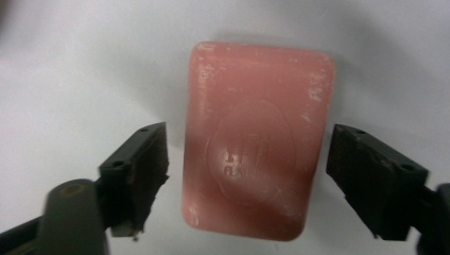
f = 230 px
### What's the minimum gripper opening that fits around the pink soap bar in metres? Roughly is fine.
Roughly 0.05 m.

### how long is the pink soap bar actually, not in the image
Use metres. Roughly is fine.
It comes to about 0.07 m.

